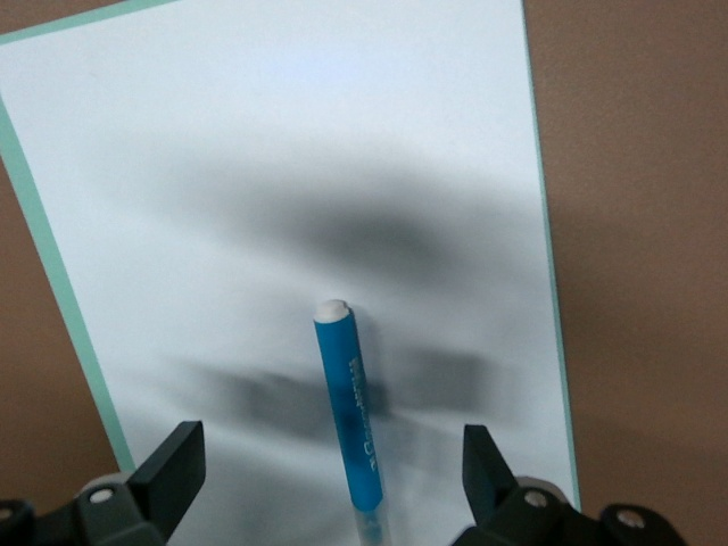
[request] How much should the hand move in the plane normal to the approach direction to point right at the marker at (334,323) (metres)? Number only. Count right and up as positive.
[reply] (-0.002, 0.037)
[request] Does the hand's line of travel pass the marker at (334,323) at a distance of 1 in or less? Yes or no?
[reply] No
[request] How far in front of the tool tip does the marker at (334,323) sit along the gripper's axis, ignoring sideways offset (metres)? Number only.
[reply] 0.023
